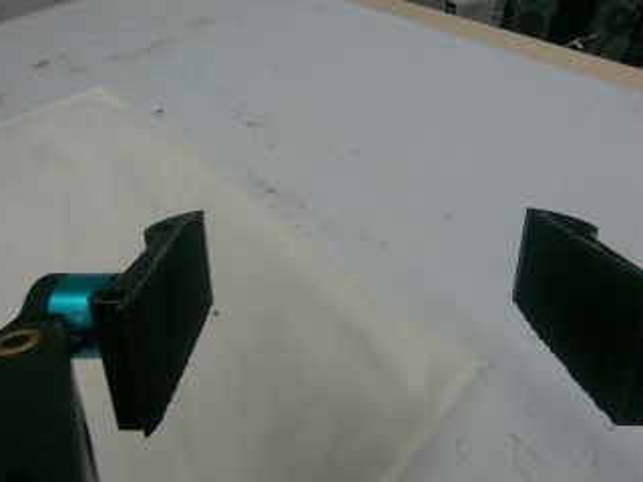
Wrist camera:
Question: Find the distance between pixel (67,191) and the camera. Use cm. A rough figure will do.
Answer: That's 26 centimetres.

Question: Please identify which of pixel (426,268) and pixel (637,61) is nearest the camera.
Answer: Pixel (426,268).

Question: Can you estimate how far pixel (67,191) is from pixel (457,278)? Use cm. A rough figure will do.
Answer: Roughly 23 centimetres.

Question: Pixel (637,308) or pixel (324,316), which one's closer?
Answer: Pixel (637,308) is nearer.

Question: Distance of pixel (457,278) from the lens? Use cm. A rough figure will do.
Answer: Depth: 21 centimetres.

Question: How far does pixel (426,268) sit from pixel (324,316)? Use cm. A rough figure will do.
Answer: 6 centimetres

Question: In this picture, how far from the camera is pixel (404,454)? Use cm. A rough figure will do.
Answer: Its depth is about 16 centimetres.

Question: Give an estimate of the distance between pixel (404,454) and pixel (637,308). Use cm. A rough figure will do.
Answer: About 11 centimetres, straight-line.

